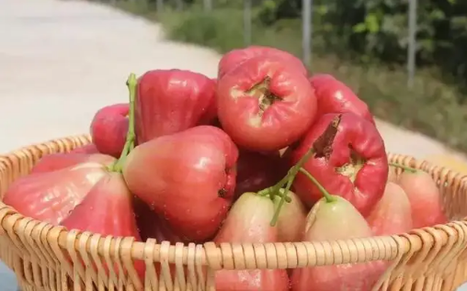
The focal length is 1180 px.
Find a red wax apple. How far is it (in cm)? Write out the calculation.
Pixel: (186, 179)
Opposite edges: (147, 141), (224, 216)
Apparent size = √((224 − 147)² + (216 − 141)²) = 107 px
Actual size ≈ 5.5 cm
Depth = focal length × actual size / apparent size = 1180 × 5.5 / 107 = 60.7 cm
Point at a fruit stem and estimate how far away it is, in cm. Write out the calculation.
Pixel: (130, 125)
Opposite edges: (120, 172), (134, 74)
Apparent size = √((134 − 120)² + (172 − 74)²) = 99 px
Actual size ≈ 5.4 cm
Depth = focal length × actual size / apparent size = 1180 × 5.4 / 99 = 64.4 cm
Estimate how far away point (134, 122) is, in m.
0.666
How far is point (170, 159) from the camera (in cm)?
60.1
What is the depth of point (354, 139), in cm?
63.2
